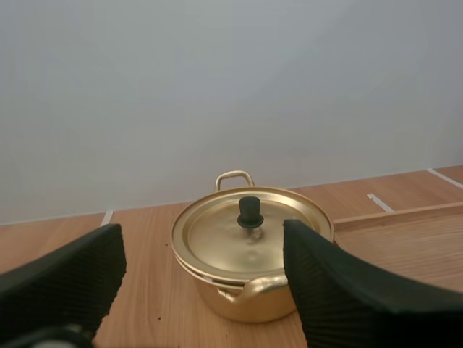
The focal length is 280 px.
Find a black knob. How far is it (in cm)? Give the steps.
Pixel: (249, 212)
Edge pixels: (250, 196), (250, 228)
Size in the image = 228 - 196 = 32 px
Real size ≈ 3.3 cm
Distance from the camera = focal length × real size / size in the image = 280 × 3.3 / 32 = 28.9 cm
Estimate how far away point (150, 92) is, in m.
0.42
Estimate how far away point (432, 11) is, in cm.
43.5
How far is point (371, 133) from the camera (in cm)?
50.5
